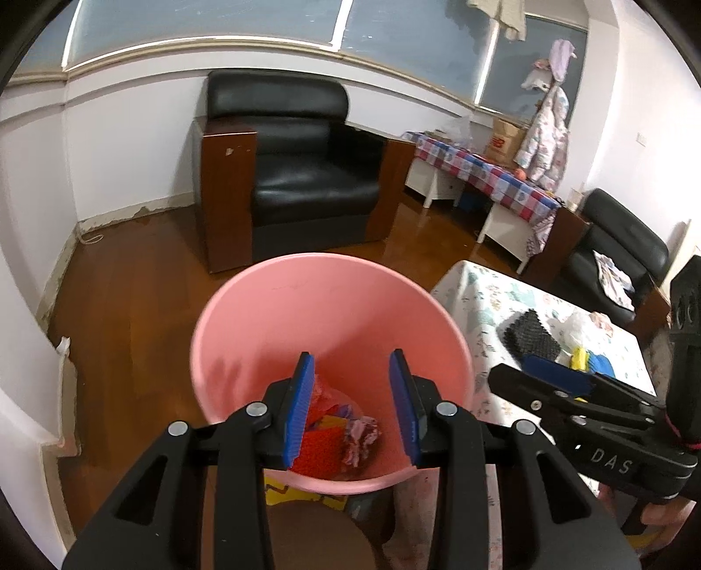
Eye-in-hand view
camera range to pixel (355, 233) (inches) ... 48.8
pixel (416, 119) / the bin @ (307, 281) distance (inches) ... 83.1
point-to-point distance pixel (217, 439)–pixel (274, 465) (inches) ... 0.8
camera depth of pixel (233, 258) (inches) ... 37.7
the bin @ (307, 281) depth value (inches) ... 11.5
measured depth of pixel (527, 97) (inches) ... 59.1
